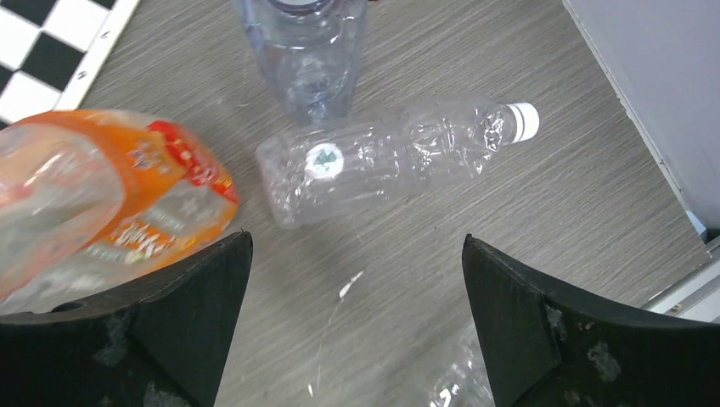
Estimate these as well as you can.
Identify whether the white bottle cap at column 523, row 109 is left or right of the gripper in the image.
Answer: I'd say right.
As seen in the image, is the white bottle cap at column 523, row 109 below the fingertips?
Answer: No.
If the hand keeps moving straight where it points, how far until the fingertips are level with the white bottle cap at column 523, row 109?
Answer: 15.1cm from the fingertips.
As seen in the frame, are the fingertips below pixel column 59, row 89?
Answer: Yes.
